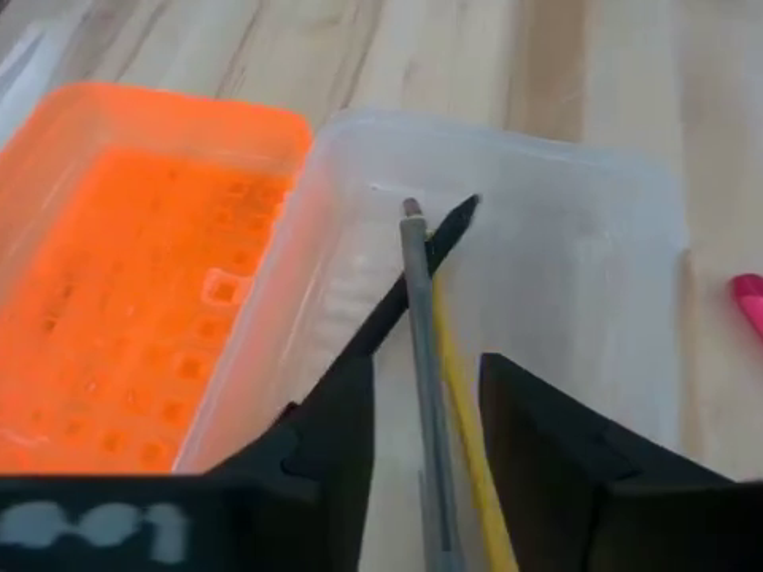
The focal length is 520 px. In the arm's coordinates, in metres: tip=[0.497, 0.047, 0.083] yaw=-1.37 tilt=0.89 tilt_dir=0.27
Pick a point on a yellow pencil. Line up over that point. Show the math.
Yellow pencil: at (464, 417)
Going straight down, the gripper lands at: (432, 461)
Offset right in the image ≈ 0.011 m
Offset up in the image ≈ 0.015 m
Image right, in the arm's axes = (cos(yaw), sin(yaw)) = (cos(-1.37), sin(-1.37)) = (0.199, -0.980)
Image up, in the arm's axes = (-sin(yaw), cos(yaw)) = (0.980, 0.199)
Move = offset right × image right + offset up × image up = 0.011 × (0.199, -0.980) + 0.015 × (0.980, 0.199) = (0.017, -0.008) m
Goal = tip + move = (0.497, 0.047) + (0.017, -0.008) = (0.514, 0.039) m
Distance to move = √(0.017² + (-0.008)²) = 0.019 m
Lined up before the move (within 0.02 m)? 0.019 < 0.02, so yes
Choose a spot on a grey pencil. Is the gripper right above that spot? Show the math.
Grey pencil: at (422, 366)
Going straight down, the gripper lands at: (432, 461)
Offset right in the image ≈ -0.003 m
Offset up in the image ≈ 0.033 m
Image right, in the arm's axes = (cos(yaw), sin(yaw)) = (cos(-1.37), sin(-1.37)) = (0.199, -0.980)
Image up, in the arm's axes = (-sin(yaw), cos(yaw)) = (0.980, 0.199)
Move = offset right × image right + offset up × image up = -0.003 × (0.199, -0.980) + 0.033 × (0.980, 0.199) = (0.032, 0.010) m
Goal = tip + move = (0.497, 0.047) + (0.032, 0.010) = (0.529, 0.057) m
Distance to move = √(0.032² + 0.010²) = 0.034 m
Lined up (within 0.02 m)? 0.034 ≥ 0.02, so no
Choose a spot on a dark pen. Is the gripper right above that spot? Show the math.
Dark pen: at (383, 318)
Going straight down, the gripper lands at: (432, 461)
Offset right in the image ≈ -0.016 m
Offset up in the image ≈ 0.046 m
Image right, in the arm's axes = (cos(yaw), sin(yaw)) = (cos(-1.37), sin(-1.37)) = (0.199, -0.980)
Image up, in the arm's axes = (-sin(yaw), cos(yaw)) = (0.980, 0.199)
Move = offset right × image right + offset up × image up = -0.016 × (0.199, -0.980) + 0.046 × (0.980, 0.199) = (0.042, 0.025) m
Goal = tip + move = (0.497, 0.047) + (0.042, 0.025) = (0.539, 0.072) m
Distance to move = √(0.042² + 0.025²) = 0.049 m
Lined up (within 0.02 m)? 0.049 ≥ 0.02, so no
